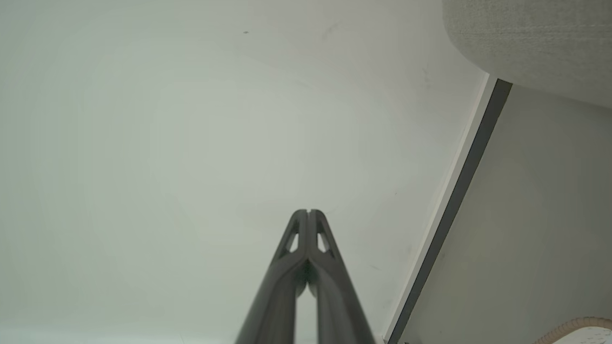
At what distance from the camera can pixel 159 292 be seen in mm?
823

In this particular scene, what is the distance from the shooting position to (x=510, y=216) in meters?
0.575

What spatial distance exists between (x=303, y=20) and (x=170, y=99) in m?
0.322

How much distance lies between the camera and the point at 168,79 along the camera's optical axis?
22.68 inches

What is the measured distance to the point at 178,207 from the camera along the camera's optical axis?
2.298 feet

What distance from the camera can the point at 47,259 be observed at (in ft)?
2.459

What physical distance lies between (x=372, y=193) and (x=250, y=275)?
45.3 cm

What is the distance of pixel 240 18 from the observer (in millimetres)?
537

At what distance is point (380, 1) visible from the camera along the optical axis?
533 mm

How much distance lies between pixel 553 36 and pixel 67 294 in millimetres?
1245

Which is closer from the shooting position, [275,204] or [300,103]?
[300,103]

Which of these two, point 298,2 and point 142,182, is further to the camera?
point 142,182

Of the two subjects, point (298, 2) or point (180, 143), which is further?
point (180, 143)

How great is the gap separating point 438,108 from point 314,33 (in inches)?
12.66

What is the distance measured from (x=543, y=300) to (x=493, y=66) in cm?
47.6

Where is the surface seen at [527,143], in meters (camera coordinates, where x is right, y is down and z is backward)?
(0.476, -0.063, -0.556)

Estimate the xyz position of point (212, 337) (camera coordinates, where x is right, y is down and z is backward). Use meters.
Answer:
(-0.351, 0.613, -0.923)

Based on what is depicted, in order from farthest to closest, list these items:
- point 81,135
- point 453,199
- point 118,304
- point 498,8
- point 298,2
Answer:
point 118,304, point 453,199, point 81,135, point 298,2, point 498,8

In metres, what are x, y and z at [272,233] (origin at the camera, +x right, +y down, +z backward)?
(-0.098, 0.176, -0.744)

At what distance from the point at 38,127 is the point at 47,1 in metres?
0.266

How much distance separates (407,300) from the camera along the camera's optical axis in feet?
2.829

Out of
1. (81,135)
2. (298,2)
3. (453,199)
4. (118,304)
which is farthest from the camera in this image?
(118,304)

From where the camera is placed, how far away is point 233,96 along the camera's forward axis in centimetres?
59.6
